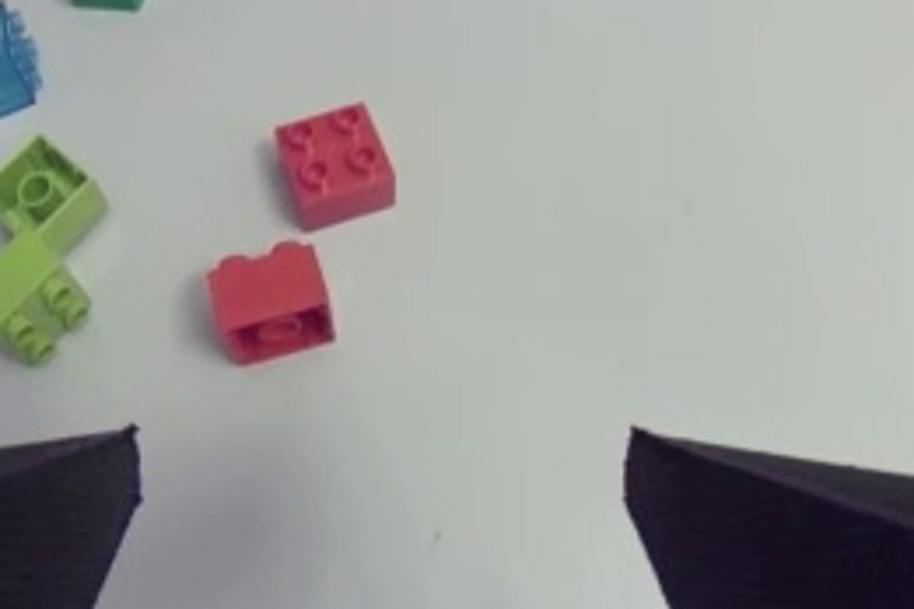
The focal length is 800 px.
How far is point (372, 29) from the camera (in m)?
0.304
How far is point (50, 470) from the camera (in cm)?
7.9
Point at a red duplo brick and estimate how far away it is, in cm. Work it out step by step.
Position in the image: (271, 299)
Edge pixels: (216, 316), (324, 288)
Size in pixels = sqrt((324 - 216)**2 + (316 - 288)**2) = 112 px
True size ~ 3.1 cm
Depth = focal length * true size / size in pixels = 800 * 3.1 / 112 = 22.1 cm
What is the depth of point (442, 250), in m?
0.260
